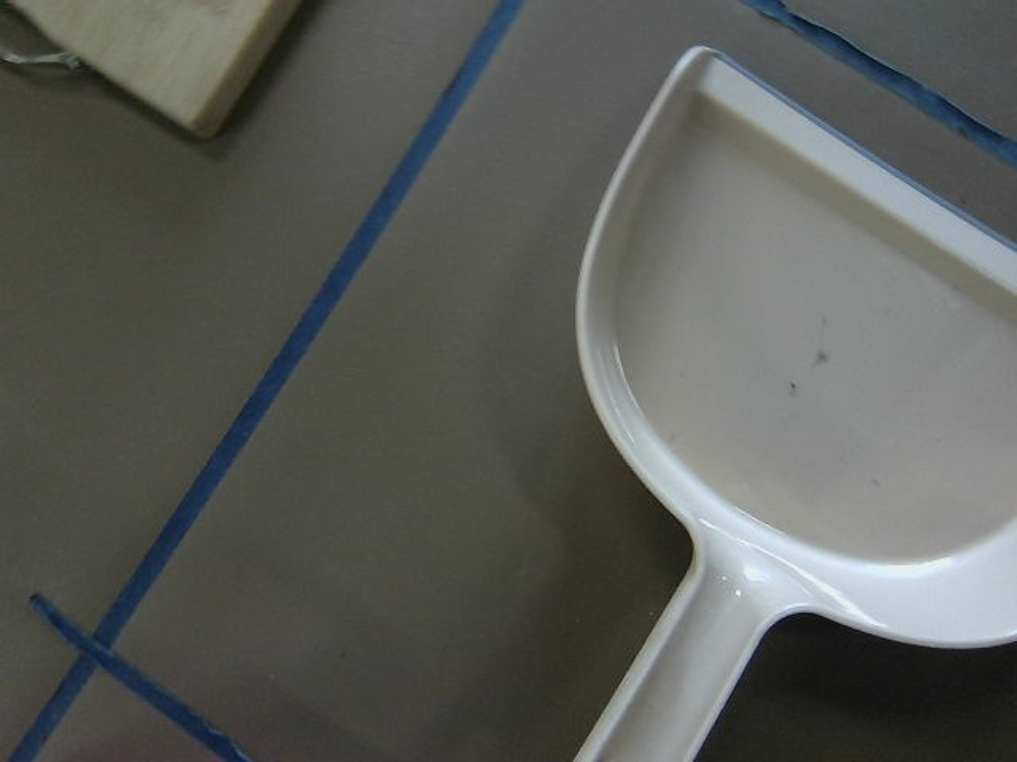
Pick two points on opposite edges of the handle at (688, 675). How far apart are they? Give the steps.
True span ≈ 3.1 cm
Edges: (644, 648), (725, 698)
Span in pixels = √((725 − 644)² + (698 − 648)²) = 95 px
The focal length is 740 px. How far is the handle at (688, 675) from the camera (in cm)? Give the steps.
Depth = focal length × true span ÷ span in pixels = 740 × 3.1 ÷ 95 = 24.1 cm
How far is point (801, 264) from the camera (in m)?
0.306
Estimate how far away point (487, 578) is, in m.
0.315
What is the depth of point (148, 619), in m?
0.325
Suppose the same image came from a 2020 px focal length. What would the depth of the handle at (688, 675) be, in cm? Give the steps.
Depth = focal length × true span ÷ span in pixels = 2020 × 3.1 ÷ 95 = 65.9 cm
